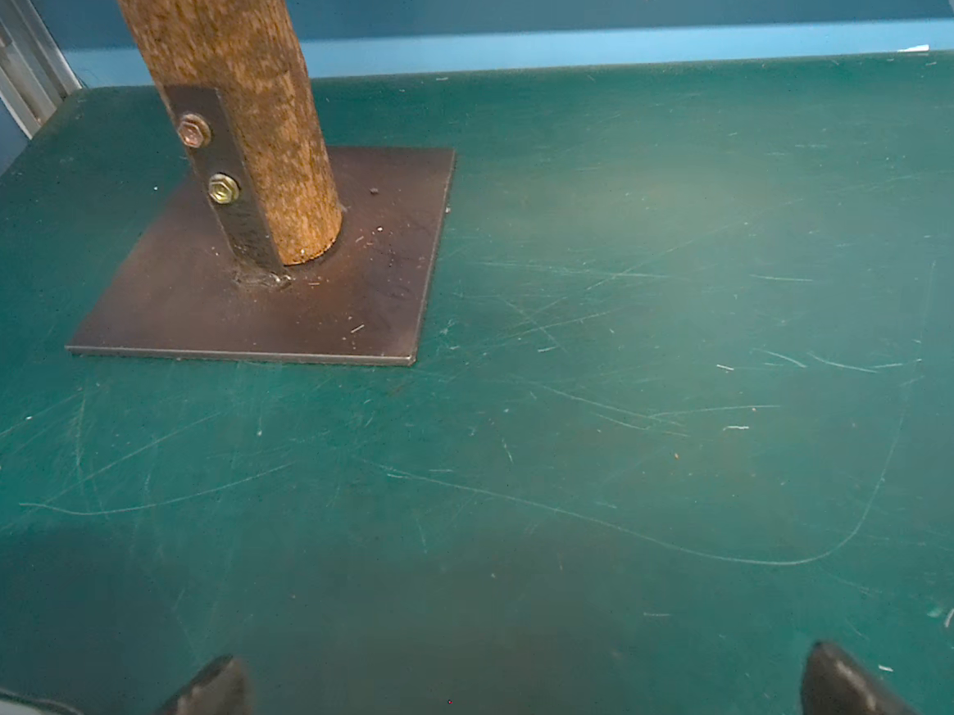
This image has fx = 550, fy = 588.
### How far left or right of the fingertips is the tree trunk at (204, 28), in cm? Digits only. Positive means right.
-10.4

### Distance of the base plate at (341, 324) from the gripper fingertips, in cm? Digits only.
16.2

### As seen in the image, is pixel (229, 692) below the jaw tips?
yes

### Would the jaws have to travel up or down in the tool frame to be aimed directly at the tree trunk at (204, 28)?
up

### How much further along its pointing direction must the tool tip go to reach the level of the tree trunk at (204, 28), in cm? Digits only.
14.3

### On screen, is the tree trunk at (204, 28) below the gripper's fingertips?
no

